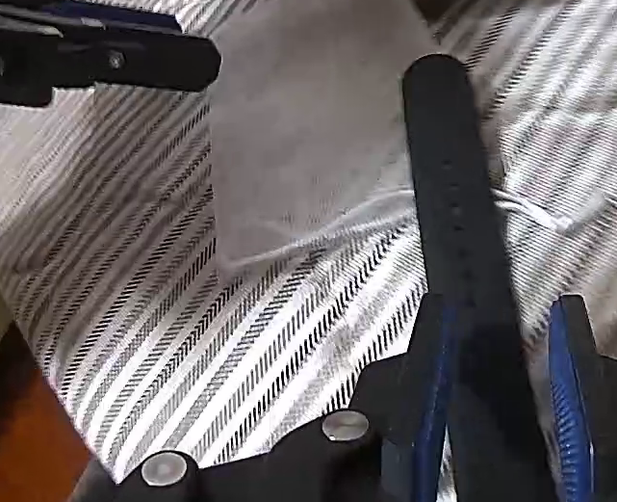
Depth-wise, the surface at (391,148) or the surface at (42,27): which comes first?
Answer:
surface at (42,27)
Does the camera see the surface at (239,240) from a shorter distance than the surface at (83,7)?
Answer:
yes
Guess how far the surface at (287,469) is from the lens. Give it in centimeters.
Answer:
8
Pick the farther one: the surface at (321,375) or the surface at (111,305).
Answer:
surface at (111,305)
